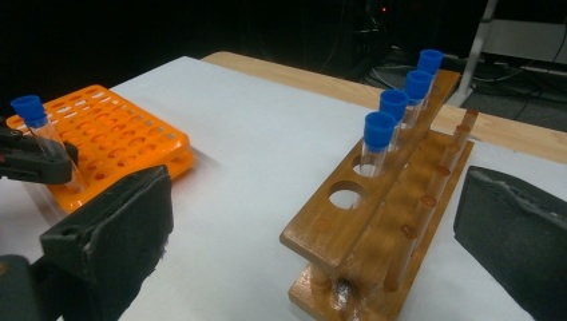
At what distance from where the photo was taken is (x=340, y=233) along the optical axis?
5.97 inches

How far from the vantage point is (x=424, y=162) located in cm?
28.7

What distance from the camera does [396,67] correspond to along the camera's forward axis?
74.99 inches

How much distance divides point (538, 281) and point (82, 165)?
0.331 metres

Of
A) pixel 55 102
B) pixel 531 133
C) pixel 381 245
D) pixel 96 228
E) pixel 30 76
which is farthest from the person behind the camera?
pixel 30 76

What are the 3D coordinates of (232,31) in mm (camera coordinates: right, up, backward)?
(-275, 693, -1560)

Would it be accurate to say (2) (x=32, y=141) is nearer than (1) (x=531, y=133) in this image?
Yes

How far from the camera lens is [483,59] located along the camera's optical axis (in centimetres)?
180.9

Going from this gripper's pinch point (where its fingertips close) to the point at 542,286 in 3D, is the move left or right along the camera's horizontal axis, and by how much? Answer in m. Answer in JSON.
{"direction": "right", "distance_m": 0.048}

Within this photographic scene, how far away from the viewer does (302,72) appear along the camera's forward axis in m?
0.554

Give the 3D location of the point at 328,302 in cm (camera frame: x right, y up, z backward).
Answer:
(3.0, -9.5, -19.3)

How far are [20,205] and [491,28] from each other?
5.699 ft

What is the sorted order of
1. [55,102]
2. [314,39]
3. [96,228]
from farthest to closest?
[314,39] > [55,102] > [96,228]

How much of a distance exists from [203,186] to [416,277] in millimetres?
216

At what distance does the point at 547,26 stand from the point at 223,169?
1.563 m

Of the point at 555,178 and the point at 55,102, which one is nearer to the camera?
the point at 555,178

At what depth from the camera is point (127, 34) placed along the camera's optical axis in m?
1.066

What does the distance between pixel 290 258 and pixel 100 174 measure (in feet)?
0.630

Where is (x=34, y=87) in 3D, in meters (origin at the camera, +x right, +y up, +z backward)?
(-0.743, 0.216, -0.860)

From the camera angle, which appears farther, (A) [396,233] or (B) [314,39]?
(B) [314,39]

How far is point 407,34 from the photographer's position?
1.754m

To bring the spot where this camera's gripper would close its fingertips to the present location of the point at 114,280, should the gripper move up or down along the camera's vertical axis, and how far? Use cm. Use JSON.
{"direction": "down", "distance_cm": 1.9}

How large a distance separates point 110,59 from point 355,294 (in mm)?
1161

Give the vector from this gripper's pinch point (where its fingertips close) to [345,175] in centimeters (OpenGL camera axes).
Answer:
(3.1, -0.3, -7.1)

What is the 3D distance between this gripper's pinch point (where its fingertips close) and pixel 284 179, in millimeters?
196

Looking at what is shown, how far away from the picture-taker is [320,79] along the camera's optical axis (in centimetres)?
52.7

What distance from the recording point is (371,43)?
1766mm
